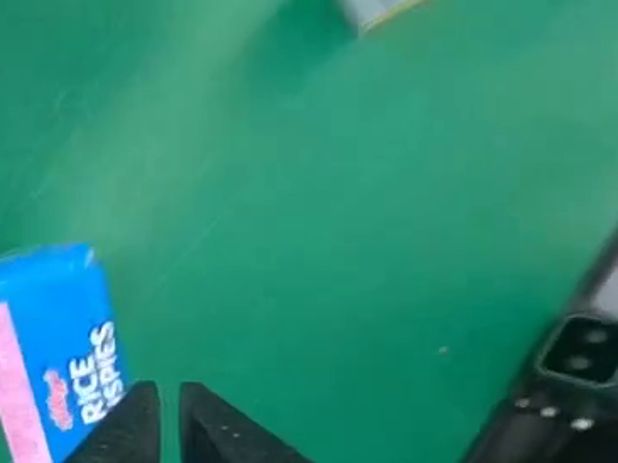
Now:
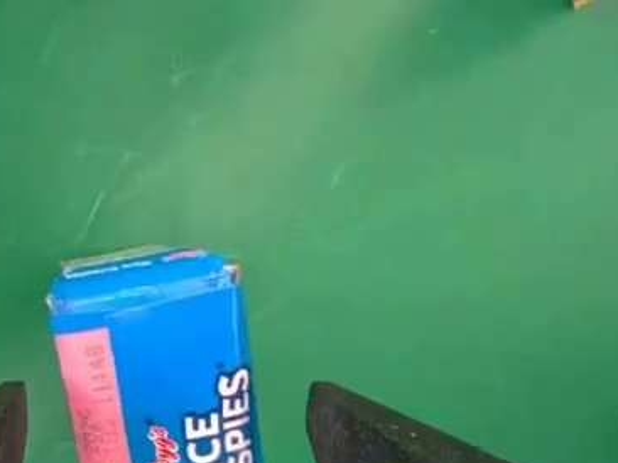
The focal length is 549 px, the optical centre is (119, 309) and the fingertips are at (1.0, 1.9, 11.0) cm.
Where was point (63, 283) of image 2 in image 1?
out of view
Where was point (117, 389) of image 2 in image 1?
[18, 346]
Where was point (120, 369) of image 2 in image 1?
[19, 331]
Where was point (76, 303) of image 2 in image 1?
out of view
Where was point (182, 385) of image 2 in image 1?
[65, 338]
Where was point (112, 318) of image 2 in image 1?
[9, 295]
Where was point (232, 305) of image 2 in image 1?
[96, 277]
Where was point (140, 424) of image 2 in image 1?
[38, 370]
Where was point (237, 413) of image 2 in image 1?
[107, 354]
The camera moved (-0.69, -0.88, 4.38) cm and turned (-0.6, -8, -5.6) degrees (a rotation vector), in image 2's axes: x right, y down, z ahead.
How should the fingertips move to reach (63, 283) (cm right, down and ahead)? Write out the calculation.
Same point in image 1: out of view, so can't triangulate
Depth ≈ 11.4 cm
Right of the camera = (x − centre x) × depth / focal length = (63 − 119) × 11.4 / 549 = -1.2 cm
Down from the camera = (y − centre y) × depth / focal length = (283 − 309) × 11.4 / 549 = -0.5 cm
Offset = (right, down, depth) − fingertips = (-1.2, -0.5, 11.4) − (1.0, 1.9, 11.0) = (-2.2, -2.4, 0.4) cm
Between the fingers? no
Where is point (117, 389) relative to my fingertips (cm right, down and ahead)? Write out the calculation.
Same point in image 1: (18, 346)
Lens distortion: small
Without the rotation = (18, 346) rotated by (0.6, 8, 5.6) degrees = (93, 334)
Parallax in y = 334 − 389 = -55 px
Pixels from centre = 334 − 309 = 25 px
Depth = (focal length × move down − pixels from centre × move ahead) / parallax = (549 × (-0.88) − 25 × 4.38) / (-55) = (-483.12 − 109.5) / (-55) = -592.62 / (-55) = 10.8 cm
Right of the camera = (x − centre x) × depth / focal length = (117 − 119) × 10.8 / 549 = 0.0 cm
Down from the camera = (y − centre y) × depth / focal length = (389 − 309) × 10.8 / 549 = 1.6 cm
Offset = (right, down, depth) − fingertips = (0.0, 1.6, 10.8) − (1.0, 1.9, 11.0) = (-1.0, -0.3, -0.2) cm
Between the fingers? yes
